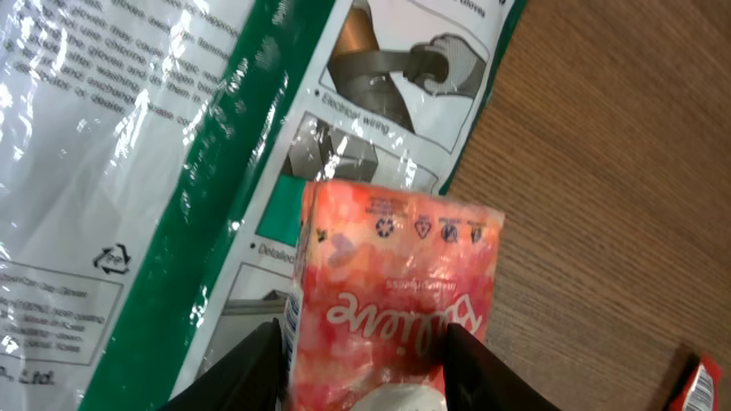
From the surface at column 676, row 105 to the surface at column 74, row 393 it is 26.0 cm.
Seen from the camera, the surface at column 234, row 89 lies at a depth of 10.1 cm.
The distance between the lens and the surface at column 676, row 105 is 17.9 cm.
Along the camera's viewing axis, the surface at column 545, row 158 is 15.4 cm out.
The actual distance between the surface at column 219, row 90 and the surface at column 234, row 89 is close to 0.4 cm.
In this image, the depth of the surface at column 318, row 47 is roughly 10.8 cm.
